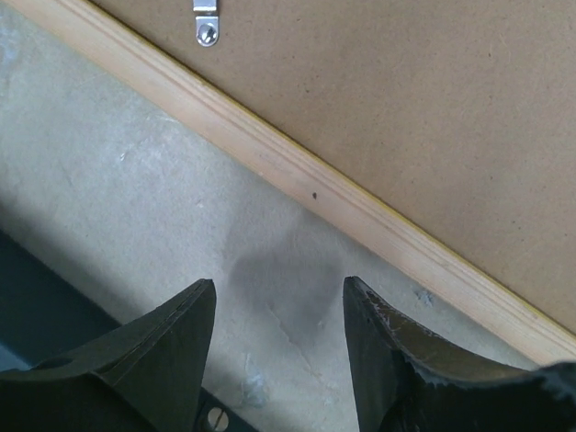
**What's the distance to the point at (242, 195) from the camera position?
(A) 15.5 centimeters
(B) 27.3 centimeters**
(A)

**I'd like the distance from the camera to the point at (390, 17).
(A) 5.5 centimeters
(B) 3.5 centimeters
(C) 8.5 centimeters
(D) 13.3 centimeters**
(D)

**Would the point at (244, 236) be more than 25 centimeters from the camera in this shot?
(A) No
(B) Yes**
(A)

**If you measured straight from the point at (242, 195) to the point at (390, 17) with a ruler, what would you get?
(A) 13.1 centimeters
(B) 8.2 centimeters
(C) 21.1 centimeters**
(B)

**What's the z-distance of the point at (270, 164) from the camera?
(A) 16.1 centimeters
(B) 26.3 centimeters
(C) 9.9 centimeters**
(A)

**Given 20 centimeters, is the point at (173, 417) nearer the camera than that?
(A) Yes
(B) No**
(A)

